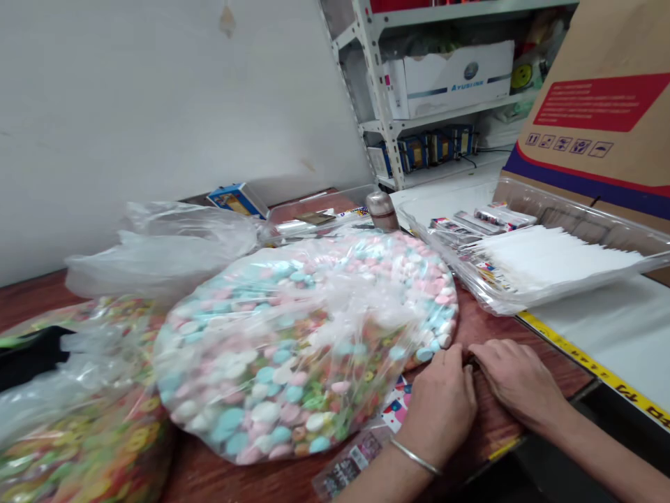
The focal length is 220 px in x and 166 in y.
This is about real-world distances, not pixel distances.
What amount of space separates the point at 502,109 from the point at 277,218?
4.020 feet

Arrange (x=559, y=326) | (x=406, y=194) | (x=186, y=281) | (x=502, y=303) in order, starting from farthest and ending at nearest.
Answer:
(x=406, y=194), (x=186, y=281), (x=559, y=326), (x=502, y=303)

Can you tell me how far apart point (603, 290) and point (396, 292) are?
0.41 m

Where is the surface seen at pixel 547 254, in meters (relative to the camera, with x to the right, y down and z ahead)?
(0.408, 0.008, 0.338)

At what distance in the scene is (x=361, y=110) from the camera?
917 millimetres

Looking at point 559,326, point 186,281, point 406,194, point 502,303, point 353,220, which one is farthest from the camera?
point 406,194

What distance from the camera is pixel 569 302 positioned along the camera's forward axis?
318mm

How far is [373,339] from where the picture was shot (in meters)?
0.35

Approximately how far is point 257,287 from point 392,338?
27.2 cm

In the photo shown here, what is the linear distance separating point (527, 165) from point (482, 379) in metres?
0.61

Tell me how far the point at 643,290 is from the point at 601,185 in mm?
273

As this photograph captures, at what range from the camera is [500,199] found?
0.54m

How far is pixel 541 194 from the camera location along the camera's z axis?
1.379 feet

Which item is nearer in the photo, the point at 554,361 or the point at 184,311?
the point at 554,361

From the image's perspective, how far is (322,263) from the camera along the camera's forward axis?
47.3 centimetres

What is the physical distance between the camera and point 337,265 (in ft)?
1.52

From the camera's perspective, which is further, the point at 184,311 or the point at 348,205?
the point at 348,205

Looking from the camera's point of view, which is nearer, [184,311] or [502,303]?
[502,303]

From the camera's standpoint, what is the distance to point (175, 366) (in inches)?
14.92

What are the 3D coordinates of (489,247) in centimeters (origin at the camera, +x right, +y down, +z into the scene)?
(34.8, -1.3, 43.1)

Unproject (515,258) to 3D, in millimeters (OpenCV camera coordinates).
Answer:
(354, 19, 362)

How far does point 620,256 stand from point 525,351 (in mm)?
291

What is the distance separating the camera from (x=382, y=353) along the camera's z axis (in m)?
0.35
